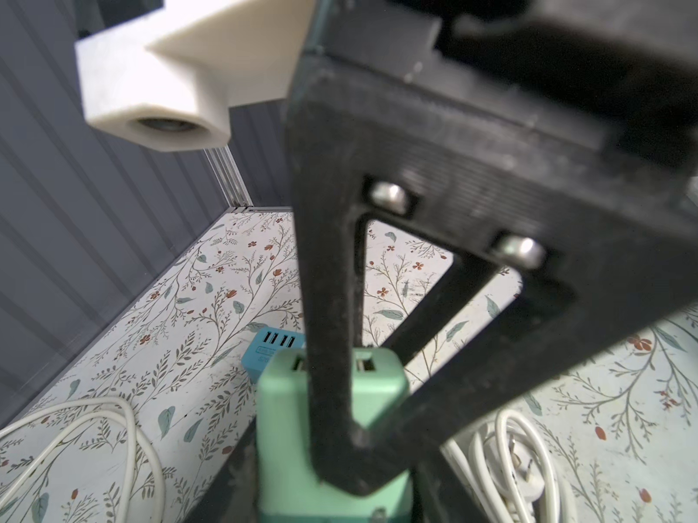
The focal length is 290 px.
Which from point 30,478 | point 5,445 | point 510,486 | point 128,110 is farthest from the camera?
point 5,445

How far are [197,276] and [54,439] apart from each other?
248 millimetres

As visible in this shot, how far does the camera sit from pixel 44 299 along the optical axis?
388 mm

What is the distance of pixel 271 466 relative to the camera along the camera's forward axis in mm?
69

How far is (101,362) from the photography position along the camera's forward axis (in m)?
0.38

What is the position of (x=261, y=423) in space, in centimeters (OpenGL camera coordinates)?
(-2.1, -3.7, -7.0)

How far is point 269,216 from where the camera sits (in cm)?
58.9

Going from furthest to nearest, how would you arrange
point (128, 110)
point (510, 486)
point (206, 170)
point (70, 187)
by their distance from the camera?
point (206, 170)
point (70, 187)
point (510, 486)
point (128, 110)

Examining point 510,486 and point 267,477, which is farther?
point 510,486

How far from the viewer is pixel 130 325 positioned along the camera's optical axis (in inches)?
16.71

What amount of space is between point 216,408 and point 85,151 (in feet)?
1.36

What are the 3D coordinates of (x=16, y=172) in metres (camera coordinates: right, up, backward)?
(-0.428, 0.108, -0.353)

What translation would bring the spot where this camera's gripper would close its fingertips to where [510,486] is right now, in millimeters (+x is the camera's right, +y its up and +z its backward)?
(115, -94, -112)

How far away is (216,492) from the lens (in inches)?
2.47

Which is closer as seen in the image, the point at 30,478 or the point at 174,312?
the point at 30,478

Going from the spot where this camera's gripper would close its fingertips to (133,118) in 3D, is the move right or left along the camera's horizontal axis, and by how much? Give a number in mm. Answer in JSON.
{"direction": "left", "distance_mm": 44}

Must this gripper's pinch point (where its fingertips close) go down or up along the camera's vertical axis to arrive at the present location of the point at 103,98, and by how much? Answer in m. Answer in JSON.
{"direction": "up", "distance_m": 0.084}

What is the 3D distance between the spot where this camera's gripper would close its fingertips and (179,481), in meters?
0.26

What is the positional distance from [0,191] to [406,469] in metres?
0.54

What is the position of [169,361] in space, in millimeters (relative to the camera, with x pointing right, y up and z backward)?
(-229, -118, -360)

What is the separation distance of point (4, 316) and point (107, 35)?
49.8 cm

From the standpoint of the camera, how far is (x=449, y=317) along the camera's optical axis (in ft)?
0.32

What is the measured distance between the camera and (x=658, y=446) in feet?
0.72

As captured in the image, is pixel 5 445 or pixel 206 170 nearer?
pixel 5 445

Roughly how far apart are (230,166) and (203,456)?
0.54 m

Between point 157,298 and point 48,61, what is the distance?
0.34 m

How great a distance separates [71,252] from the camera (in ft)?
1.36
